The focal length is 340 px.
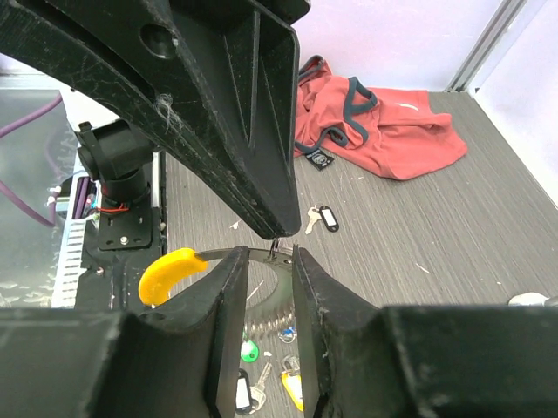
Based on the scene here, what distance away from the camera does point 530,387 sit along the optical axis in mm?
30

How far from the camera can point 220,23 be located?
11.2cm

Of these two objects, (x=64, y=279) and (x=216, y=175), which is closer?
(x=216, y=175)

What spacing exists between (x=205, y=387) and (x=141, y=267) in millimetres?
425

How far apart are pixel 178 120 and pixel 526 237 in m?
0.666

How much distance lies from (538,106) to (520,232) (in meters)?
0.279

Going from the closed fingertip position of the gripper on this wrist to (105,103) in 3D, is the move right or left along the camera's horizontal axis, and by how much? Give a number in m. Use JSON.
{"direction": "left", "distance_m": 0.049}

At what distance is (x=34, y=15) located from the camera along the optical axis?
0.262 feet

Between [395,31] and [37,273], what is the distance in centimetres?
77.3

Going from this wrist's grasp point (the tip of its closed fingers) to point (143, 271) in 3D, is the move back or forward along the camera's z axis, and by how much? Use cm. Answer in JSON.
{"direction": "forward", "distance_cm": 30.5}

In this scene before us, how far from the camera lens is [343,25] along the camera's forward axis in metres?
0.680

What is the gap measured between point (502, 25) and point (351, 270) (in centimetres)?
65.0

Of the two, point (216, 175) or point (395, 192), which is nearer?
point (216, 175)

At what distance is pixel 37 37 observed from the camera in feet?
0.279

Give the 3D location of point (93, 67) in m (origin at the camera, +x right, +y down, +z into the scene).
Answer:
(-0.049, -0.040, 0.093)

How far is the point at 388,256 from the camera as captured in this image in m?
0.522

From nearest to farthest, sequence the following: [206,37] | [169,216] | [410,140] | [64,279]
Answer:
1. [206,37]
2. [64,279]
3. [169,216]
4. [410,140]

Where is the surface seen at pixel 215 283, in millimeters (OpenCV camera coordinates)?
(-17, 20, 99)

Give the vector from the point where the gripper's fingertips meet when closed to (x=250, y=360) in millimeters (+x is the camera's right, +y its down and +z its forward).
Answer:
(-26, 159, 260)

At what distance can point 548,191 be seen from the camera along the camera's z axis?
65.2 centimetres

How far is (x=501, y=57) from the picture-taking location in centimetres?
74.7

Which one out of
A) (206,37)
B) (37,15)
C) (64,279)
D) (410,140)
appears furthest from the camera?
(410,140)

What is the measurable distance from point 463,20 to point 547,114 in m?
0.260

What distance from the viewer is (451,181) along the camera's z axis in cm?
63.1

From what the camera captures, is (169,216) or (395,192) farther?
(395,192)

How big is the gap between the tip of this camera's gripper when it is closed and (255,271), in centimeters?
33.6

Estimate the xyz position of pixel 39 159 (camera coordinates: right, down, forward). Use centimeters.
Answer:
(-36.8, -8.3, 53.1)
